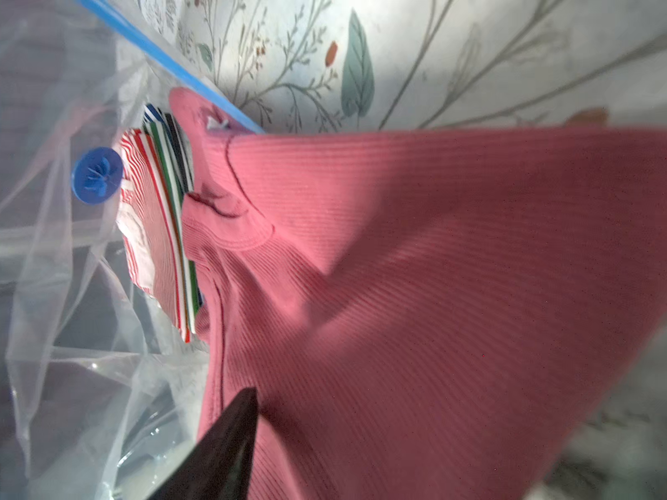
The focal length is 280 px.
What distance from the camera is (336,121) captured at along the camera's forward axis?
117 mm

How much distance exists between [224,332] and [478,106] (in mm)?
137

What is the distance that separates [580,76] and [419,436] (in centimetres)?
8.8

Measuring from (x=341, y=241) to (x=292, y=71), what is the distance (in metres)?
0.086

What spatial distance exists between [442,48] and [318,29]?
60mm

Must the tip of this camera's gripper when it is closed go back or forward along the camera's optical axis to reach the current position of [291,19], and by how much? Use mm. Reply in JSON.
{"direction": "forward", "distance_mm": 30}

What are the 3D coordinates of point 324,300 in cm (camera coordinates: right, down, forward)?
(-0.4, 1.7, 10.5)

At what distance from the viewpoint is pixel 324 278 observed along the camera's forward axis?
0.355 feet

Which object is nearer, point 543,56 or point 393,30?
point 543,56

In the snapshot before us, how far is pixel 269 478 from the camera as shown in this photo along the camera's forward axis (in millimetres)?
89

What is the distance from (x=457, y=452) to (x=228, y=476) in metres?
0.054

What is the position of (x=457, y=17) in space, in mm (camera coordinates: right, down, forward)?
(34, -60, 76)

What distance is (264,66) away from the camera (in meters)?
0.149

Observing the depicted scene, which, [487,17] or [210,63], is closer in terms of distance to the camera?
[487,17]

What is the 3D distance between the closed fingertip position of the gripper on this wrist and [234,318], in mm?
67

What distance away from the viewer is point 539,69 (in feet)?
0.213

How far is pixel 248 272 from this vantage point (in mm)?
142

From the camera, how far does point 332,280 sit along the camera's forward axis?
0.105m

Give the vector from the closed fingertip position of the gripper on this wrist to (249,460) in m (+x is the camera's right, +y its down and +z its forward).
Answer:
(-0.025, 0.006, -0.017)

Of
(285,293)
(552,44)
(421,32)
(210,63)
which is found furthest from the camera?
(210,63)

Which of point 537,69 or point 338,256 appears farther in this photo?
point 338,256

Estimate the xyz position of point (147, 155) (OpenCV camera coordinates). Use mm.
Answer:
(-163, -78, 246)

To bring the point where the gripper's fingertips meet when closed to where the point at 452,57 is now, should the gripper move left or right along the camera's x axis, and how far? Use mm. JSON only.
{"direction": "right", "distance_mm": 33}

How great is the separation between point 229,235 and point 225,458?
4.16 inches

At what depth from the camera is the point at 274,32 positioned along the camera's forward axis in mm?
137

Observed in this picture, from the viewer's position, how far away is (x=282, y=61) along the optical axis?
0.137 meters

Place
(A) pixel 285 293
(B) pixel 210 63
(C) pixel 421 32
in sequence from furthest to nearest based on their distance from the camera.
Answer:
1. (B) pixel 210 63
2. (A) pixel 285 293
3. (C) pixel 421 32
